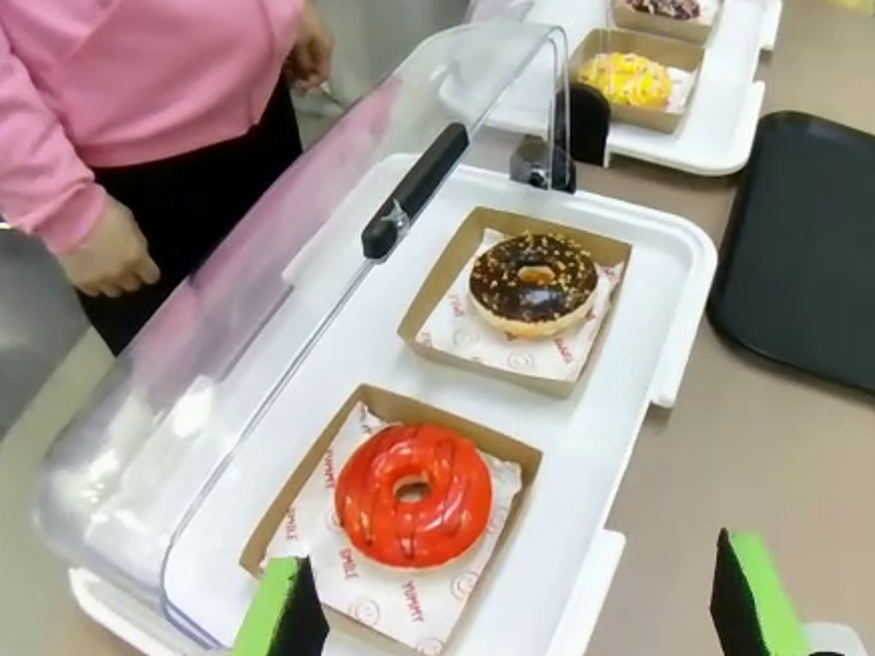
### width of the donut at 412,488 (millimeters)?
90 millimeters

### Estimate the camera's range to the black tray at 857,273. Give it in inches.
21.9 inches

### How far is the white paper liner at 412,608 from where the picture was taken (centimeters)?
40.4 centimeters

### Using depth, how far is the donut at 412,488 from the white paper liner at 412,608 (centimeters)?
7.3 centimeters

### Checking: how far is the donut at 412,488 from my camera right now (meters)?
0.433 meters

